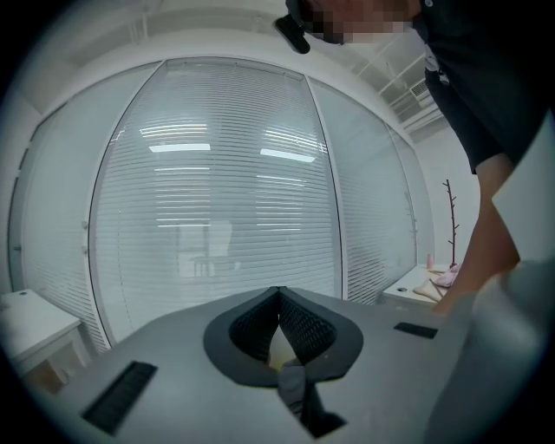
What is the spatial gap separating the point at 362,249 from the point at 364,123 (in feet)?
3.495

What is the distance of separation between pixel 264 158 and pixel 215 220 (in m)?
0.316

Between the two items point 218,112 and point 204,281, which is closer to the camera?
point 204,281

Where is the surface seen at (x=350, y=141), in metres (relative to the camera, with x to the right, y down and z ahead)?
(0.472, -0.527, 0.705)

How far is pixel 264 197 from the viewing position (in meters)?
0.487

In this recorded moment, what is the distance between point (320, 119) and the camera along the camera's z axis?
0.640 meters

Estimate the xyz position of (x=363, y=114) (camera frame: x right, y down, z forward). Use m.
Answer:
(0.805, -1.022, 0.882)

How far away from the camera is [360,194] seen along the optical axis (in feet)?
2.136

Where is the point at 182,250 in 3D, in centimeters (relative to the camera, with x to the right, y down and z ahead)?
(-32.1, 9.2, 38.2)

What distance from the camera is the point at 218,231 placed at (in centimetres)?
42.6

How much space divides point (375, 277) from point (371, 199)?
46.2cm

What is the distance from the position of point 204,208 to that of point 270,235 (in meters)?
0.256

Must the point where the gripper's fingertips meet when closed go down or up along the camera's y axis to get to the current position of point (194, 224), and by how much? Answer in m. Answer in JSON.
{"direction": "up", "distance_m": 0.049}

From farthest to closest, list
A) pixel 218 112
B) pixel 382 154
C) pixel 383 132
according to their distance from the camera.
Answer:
1. pixel 383 132
2. pixel 382 154
3. pixel 218 112

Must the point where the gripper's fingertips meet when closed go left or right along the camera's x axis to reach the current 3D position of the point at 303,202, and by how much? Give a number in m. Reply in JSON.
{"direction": "right", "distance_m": 0.097}

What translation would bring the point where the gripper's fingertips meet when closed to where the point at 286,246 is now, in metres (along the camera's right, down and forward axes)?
(0.026, 0.037, 0.383)

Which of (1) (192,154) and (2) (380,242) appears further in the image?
(2) (380,242)

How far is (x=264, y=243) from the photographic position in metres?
0.469

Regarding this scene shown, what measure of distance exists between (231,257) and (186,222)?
0.198 metres

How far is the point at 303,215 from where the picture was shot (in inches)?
20.81

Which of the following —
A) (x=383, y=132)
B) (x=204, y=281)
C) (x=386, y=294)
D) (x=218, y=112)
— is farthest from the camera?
(x=383, y=132)

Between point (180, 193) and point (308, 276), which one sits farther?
point (308, 276)

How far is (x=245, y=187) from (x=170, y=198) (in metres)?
0.277

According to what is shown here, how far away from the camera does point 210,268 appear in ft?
1.327

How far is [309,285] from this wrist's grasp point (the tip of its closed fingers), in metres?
0.456

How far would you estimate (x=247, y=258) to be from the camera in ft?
1.461

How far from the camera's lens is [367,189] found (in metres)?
0.684
